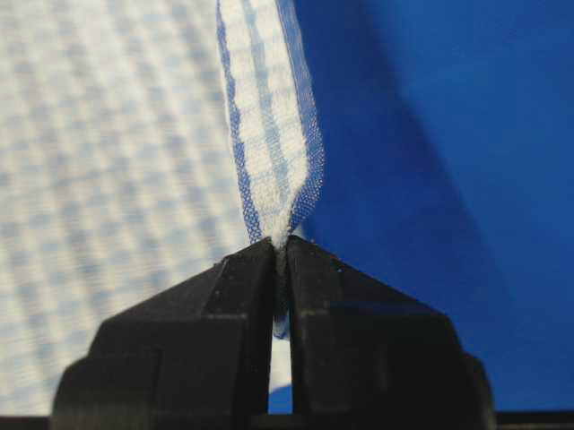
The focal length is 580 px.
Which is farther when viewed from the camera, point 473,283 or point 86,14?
point 86,14

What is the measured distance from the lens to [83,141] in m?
0.262

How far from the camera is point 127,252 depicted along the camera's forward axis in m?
0.243

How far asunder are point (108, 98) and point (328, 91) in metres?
0.101

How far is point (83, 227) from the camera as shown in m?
0.248

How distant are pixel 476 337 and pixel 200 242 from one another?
0.115 meters

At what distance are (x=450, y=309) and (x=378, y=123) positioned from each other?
8.6 cm

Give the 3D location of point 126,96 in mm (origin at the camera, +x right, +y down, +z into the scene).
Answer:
(-73, -59, 270)

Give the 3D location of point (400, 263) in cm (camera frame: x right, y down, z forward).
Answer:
(4.7, 1.6, 23.2)

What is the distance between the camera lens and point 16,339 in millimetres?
235

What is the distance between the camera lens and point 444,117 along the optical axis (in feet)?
0.830

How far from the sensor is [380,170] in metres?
0.247

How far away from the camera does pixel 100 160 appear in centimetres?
25.8

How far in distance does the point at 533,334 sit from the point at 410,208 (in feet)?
0.220

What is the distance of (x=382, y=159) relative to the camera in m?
0.249

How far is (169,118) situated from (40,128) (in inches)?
2.30

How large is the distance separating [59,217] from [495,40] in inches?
8.19

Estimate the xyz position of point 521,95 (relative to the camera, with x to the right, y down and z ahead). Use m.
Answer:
(0.103, -0.056, 0.253)

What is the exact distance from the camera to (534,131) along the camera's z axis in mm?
247
